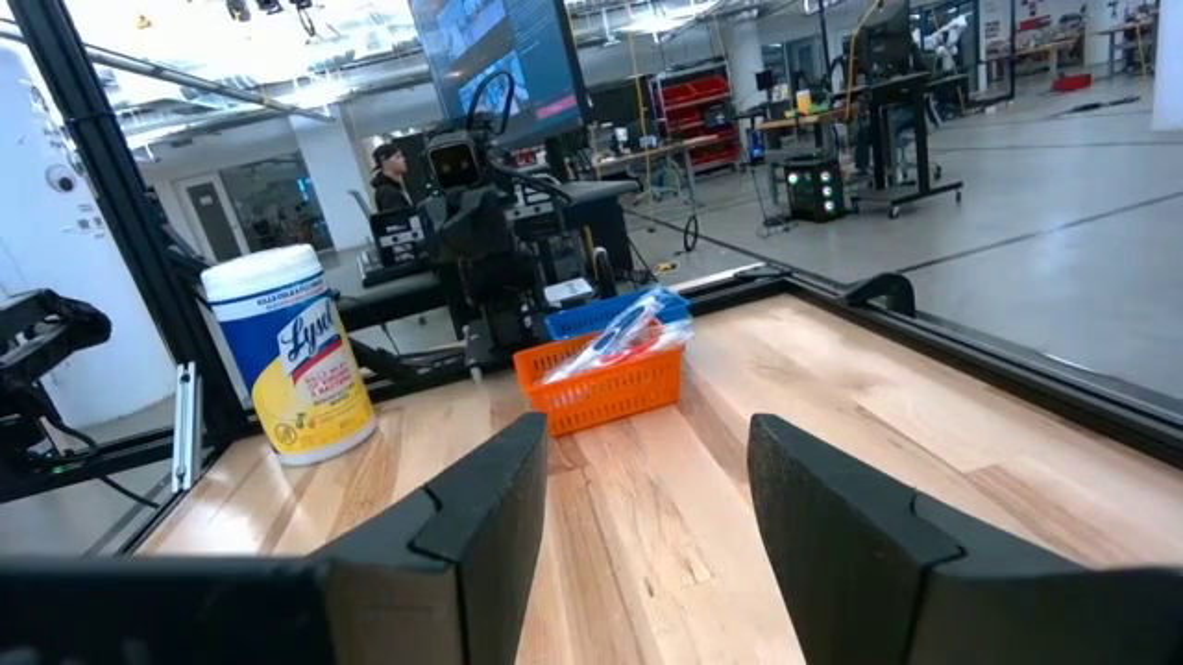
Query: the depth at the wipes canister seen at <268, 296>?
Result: 55.7 cm
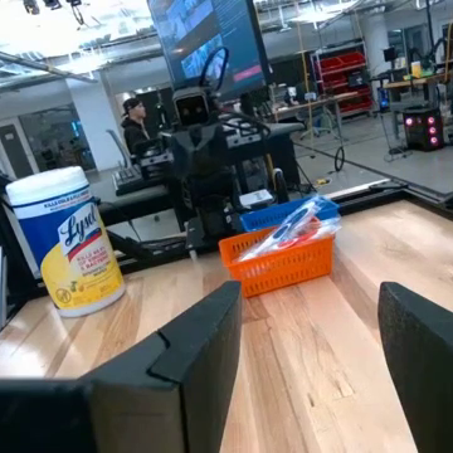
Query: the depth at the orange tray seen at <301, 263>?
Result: 52.8 cm
